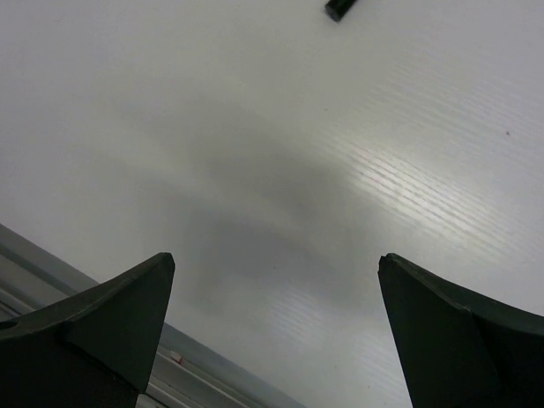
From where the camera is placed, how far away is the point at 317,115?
0.237m

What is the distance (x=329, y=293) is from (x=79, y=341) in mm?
188

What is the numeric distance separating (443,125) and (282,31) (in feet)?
0.410

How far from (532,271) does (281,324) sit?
172 mm

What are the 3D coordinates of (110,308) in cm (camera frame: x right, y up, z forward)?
(-4.4, -2.9, 9.4)

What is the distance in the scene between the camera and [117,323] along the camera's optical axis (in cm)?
9.8

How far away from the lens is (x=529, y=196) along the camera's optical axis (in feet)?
0.712

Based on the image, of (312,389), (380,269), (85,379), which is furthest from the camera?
(312,389)

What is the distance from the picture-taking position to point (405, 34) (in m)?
0.223

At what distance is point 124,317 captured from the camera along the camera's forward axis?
103 mm

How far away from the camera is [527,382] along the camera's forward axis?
0.193 feet

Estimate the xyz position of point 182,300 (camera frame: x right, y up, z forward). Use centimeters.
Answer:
(-6.8, -7.4, 26.5)

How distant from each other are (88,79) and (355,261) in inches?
9.41

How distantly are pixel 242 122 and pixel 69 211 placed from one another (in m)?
0.156

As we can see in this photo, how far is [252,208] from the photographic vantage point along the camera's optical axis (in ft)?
0.820

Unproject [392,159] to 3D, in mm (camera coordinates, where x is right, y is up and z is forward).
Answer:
(81, 29, 230)

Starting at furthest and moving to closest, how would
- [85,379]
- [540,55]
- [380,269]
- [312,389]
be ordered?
[312,389] > [540,55] > [380,269] > [85,379]

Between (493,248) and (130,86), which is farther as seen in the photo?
(130,86)

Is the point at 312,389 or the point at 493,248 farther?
the point at 312,389

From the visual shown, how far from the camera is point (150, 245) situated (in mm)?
266

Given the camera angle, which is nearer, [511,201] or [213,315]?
[511,201]

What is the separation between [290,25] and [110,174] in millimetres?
171

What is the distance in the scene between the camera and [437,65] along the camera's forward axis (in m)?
0.221
